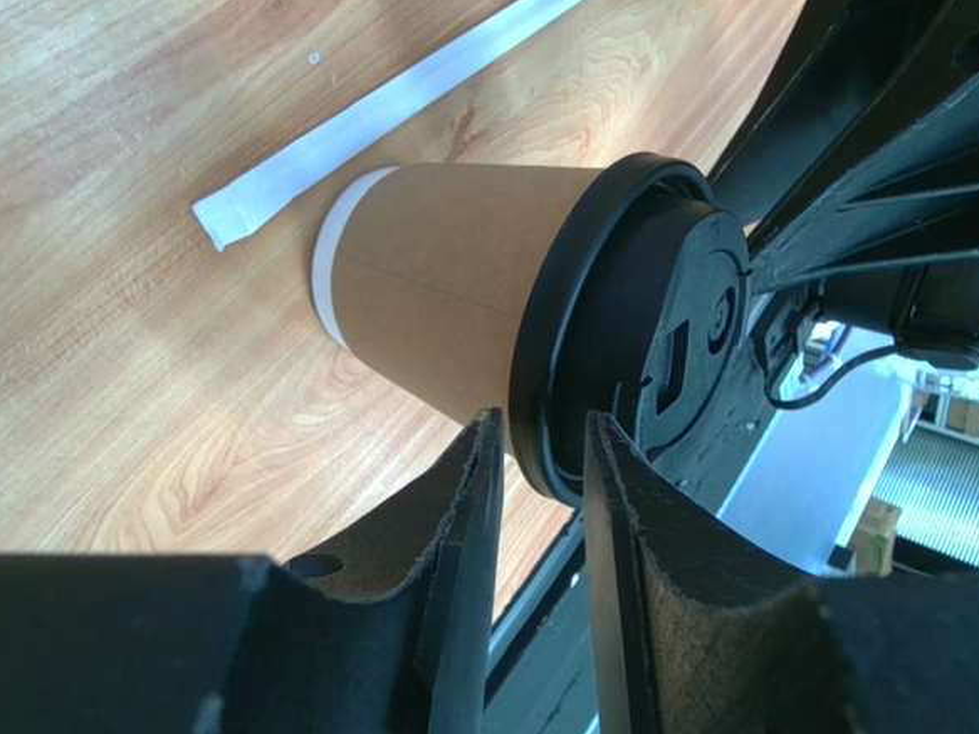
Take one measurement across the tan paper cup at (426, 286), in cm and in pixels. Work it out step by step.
Actual size ≈ 6.2 cm
Opposite edges: (389, 378), (476, 165)
Apparent size = √((476 − 389)² + (378 − 165)²) = 230 px
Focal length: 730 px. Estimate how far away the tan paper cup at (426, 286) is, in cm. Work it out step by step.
Depth = focal length × actual size / apparent size = 730 × 6.2 / 230 = 19.7 cm
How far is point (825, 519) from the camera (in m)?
0.81
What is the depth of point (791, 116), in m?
0.20
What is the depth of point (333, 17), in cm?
19.4
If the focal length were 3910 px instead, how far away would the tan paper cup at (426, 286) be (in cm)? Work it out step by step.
Depth = focal length × actual size / apparent size = 3910 × 6.2 / 230 = 105.4 cm
